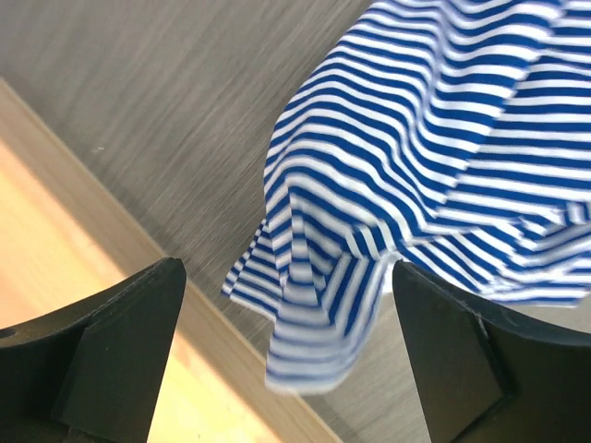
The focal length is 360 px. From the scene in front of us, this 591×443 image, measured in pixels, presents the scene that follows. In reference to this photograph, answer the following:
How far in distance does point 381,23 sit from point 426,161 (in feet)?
0.263

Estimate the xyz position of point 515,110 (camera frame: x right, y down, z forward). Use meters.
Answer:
(0.108, -0.056, 0.177)

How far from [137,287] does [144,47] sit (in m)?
0.231

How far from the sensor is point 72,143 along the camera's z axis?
298 mm

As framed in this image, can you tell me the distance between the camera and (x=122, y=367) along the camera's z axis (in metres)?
0.095

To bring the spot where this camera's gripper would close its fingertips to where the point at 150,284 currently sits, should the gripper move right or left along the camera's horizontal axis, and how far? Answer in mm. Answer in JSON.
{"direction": "left", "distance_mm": 43}

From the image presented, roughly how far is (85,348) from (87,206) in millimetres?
226

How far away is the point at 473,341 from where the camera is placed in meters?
0.085

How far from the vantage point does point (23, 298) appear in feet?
1.114

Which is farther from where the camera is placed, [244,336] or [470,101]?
[244,336]

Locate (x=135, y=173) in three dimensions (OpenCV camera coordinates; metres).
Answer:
(-0.130, -0.041, 0.292)

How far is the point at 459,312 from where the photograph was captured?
3.57 inches

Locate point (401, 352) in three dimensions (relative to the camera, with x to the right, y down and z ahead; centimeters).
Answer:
(7.9, 9.7, 27.4)

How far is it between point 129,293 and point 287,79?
19.5 cm

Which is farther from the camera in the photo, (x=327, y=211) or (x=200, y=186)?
(x=200, y=186)

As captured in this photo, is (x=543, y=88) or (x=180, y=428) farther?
(x=180, y=428)

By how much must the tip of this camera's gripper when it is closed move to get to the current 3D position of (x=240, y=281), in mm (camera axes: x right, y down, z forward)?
(-37, 24, 114)

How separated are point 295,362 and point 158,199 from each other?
182 millimetres

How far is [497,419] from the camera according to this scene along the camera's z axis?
0.076 meters

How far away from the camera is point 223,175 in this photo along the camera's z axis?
0.276 metres

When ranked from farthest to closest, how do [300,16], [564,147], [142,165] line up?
[142,165]
[300,16]
[564,147]

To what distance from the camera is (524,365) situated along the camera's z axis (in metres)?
0.066

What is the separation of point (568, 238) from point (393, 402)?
6.81 inches

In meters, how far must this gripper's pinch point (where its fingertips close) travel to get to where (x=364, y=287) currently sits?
0.056

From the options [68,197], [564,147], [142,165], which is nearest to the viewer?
[564,147]

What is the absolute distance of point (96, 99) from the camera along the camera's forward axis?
28.6 centimetres

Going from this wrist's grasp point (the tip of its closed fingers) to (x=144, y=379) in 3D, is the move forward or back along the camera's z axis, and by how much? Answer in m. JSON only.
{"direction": "back", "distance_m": 0.040}
